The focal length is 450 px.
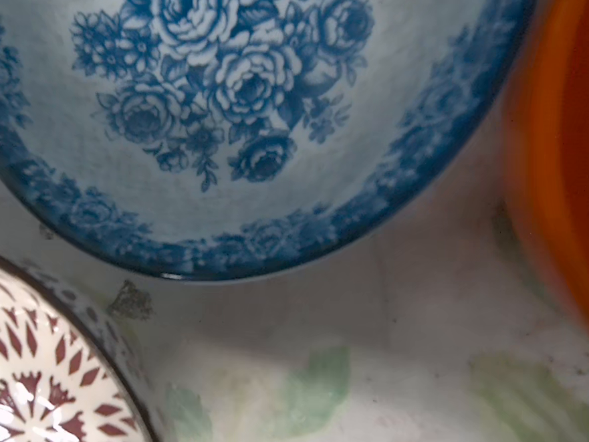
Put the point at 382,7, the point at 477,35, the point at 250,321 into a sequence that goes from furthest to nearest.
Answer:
the point at 250,321 > the point at 382,7 > the point at 477,35

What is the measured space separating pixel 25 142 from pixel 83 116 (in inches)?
0.90

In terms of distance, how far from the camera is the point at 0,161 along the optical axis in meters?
0.082

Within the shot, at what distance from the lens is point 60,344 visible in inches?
4.40

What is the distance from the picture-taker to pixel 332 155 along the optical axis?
0.382 ft

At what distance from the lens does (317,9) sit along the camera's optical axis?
12.7cm

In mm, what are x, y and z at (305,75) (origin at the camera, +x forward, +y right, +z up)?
(128, 1, 36)

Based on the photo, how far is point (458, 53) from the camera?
9.8 centimetres

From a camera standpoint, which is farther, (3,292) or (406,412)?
(406,412)

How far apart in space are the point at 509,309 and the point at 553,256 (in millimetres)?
64

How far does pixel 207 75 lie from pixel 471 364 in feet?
0.357

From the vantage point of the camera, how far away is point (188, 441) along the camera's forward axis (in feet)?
0.487

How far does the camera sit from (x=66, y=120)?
10.5 centimetres

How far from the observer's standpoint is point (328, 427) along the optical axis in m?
0.150

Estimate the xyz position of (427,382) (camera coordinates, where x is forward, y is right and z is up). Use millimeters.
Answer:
(150, 36, -45)

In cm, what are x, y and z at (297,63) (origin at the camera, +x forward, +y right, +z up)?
(12.9, -0.1, 4.0)

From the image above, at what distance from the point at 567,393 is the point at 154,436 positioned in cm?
12.2

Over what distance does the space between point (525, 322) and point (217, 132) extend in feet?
0.326

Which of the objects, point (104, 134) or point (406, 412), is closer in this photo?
point (104, 134)

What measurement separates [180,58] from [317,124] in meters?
0.043

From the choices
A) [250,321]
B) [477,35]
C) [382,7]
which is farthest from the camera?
[250,321]

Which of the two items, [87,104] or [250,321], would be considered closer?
[87,104]

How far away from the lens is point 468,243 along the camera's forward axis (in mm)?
148
